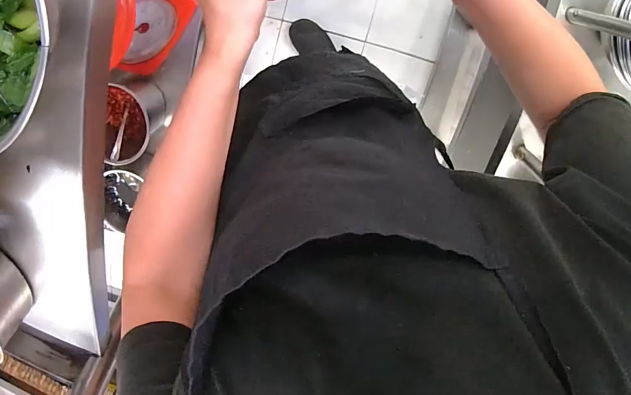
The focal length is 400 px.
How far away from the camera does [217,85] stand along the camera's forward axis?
0.329m

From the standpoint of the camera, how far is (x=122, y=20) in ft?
1.222

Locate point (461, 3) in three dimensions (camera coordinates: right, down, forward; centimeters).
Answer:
(13.3, -16.6, 30.5)

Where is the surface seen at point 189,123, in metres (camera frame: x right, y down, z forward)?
(-0.110, -0.064, 0.331)

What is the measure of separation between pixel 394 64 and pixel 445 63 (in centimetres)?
22.6

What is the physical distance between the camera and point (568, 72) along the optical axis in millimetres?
285

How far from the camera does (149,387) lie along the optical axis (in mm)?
254

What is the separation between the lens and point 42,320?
37.8 cm

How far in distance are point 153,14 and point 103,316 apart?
0.399 meters

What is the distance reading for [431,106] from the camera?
126.7 cm

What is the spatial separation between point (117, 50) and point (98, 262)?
9.29 inches

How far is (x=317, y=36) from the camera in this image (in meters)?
1.323

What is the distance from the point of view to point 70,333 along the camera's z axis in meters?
0.381

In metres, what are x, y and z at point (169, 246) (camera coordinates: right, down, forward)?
(-0.123, 0.043, 0.324)

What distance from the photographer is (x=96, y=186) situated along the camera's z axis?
0.311m
